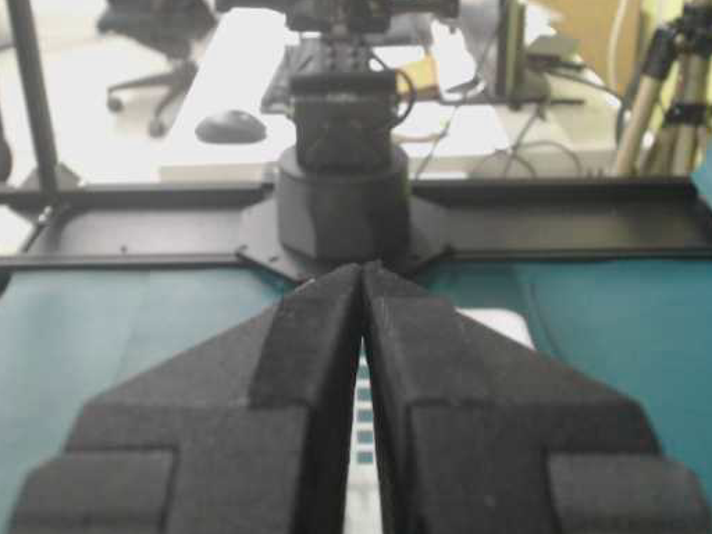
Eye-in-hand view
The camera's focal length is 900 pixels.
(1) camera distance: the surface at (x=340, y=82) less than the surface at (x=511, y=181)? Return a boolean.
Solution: true
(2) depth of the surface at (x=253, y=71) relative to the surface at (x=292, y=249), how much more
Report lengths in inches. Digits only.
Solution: 26.3
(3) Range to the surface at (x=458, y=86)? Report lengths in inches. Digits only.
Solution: 56.0
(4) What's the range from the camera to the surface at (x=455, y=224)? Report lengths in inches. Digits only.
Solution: 35.3
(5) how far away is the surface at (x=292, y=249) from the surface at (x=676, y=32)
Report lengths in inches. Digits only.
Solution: 23.0
